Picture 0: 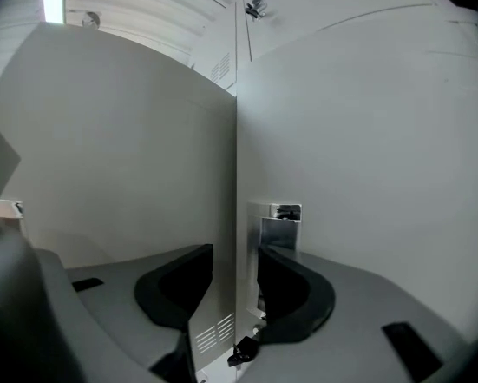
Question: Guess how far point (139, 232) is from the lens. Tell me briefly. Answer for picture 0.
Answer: It's roughly 8.0 cm from the lens.

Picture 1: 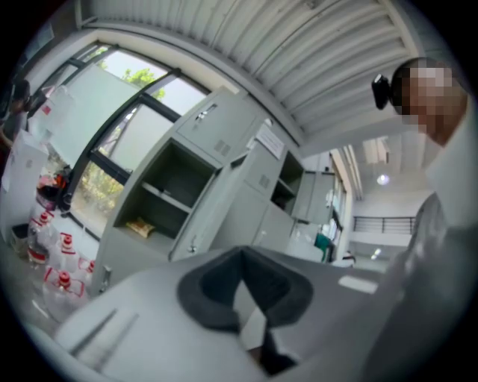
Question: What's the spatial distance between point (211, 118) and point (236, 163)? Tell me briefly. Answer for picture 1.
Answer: Roughly 33.1 cm in a straight line.

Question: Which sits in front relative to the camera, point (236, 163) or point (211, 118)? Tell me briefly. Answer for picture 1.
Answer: Point (236, 163) sits closer.

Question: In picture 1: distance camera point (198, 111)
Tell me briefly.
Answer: Depth: 46.1 cm.

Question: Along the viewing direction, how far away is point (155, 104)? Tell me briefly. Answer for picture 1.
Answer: Approximately 88.8 cm.

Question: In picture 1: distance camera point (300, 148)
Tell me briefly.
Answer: 159.4 cm from the camera.

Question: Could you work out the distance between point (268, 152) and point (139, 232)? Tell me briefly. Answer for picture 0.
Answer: It comes to 12.3 cm.

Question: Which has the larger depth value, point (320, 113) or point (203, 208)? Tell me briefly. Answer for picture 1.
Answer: Point (320, 113) is the farther one.

